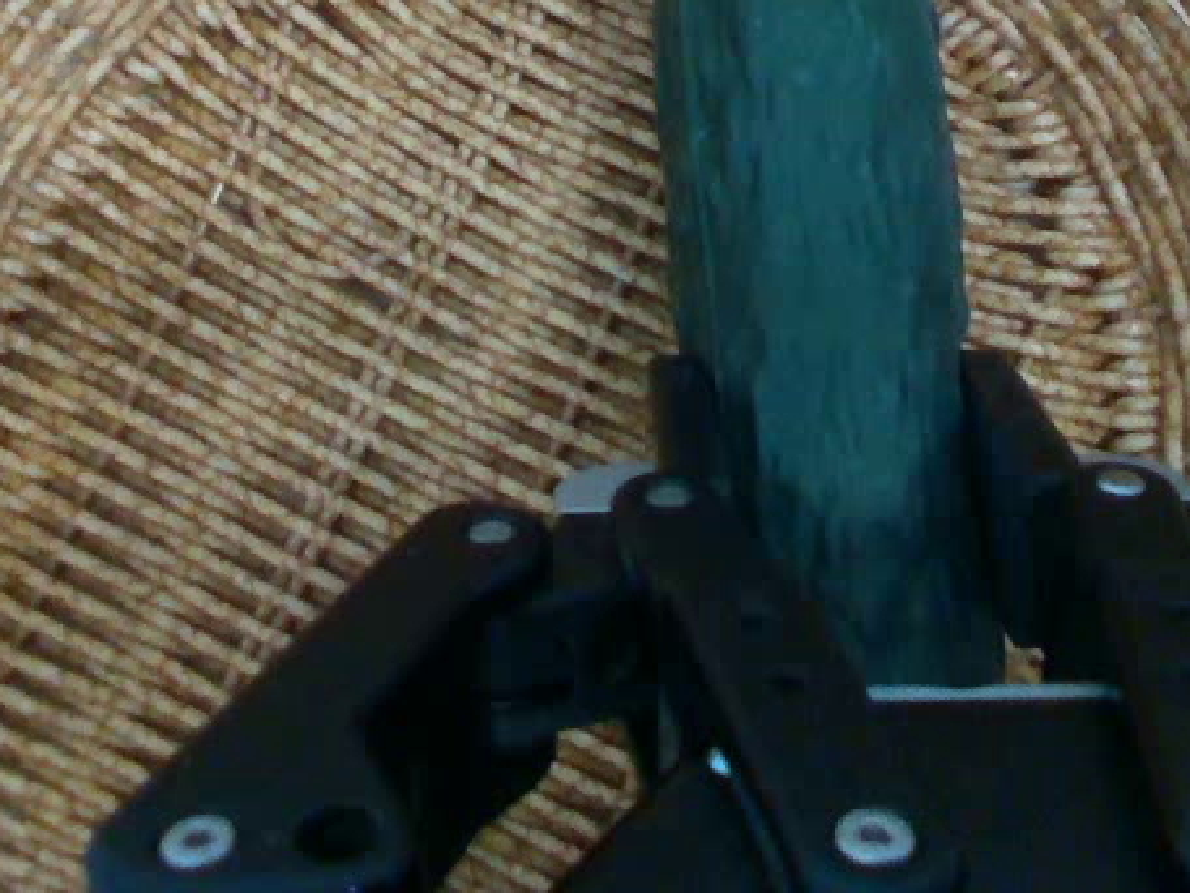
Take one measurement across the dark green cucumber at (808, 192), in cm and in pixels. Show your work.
Actual span: about 3.5 cm
Opposite edges: (666, 205), (955, 180)
Apparent span = sqrt((955 - 666)^2 + (205 - 180)^2) = 290 px
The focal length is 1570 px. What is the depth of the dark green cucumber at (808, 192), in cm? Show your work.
Distance = focal length * actual span / apparent span = 1570 * 3.5 / 290 = 18.9 cm
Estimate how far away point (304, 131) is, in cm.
24.3
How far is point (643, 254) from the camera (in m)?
0.237
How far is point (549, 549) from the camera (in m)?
0.148
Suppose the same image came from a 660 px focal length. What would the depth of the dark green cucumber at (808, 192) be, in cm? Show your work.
Distance = focal length * actual span / apparent span = 660 * 3.5 / 290 = 8.0 cm
